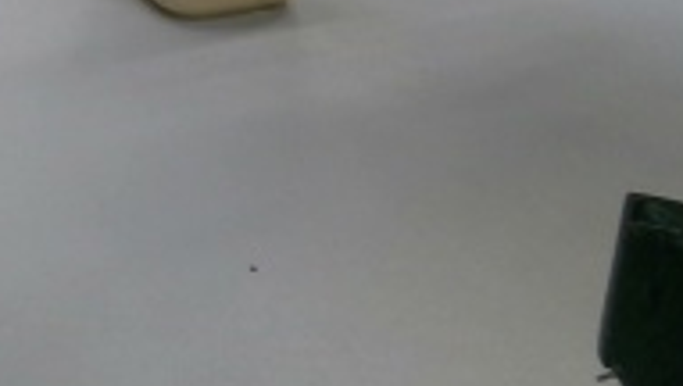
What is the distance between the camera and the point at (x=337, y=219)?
0.275 metres
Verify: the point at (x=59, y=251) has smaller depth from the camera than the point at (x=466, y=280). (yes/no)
Yes
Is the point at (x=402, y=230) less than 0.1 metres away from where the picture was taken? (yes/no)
No
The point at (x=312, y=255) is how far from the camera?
0.257 metres
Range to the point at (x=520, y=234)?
0.294 metres
